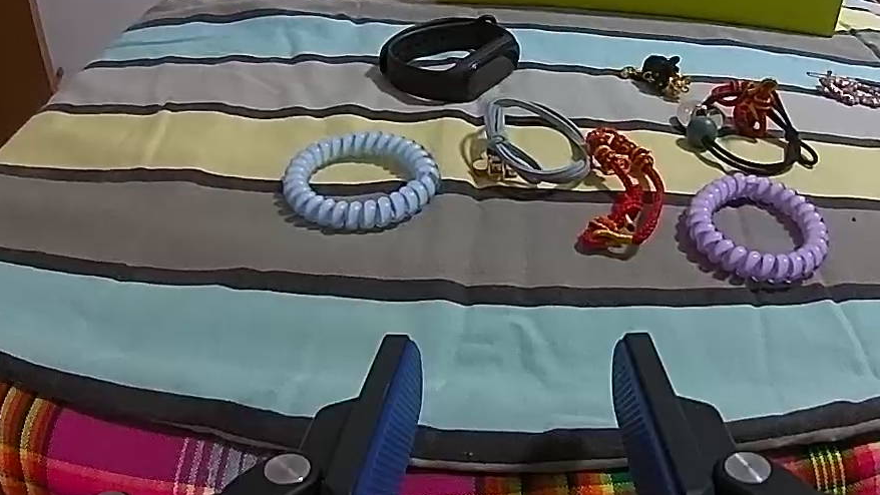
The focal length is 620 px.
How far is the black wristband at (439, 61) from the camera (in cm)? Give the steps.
Real span ≈ 6.6 cm
Edge pixels: (379, 66), (520, 55)
Span in the image = √((520 − 379)² + (66 − 55)²) = 141 px
Distance from the camera = focal length × real span / span in the image = 620 × 6.6 / 141 = 29.0 cm
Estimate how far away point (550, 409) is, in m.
0.141
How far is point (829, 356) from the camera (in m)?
0.159
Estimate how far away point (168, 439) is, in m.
0.122
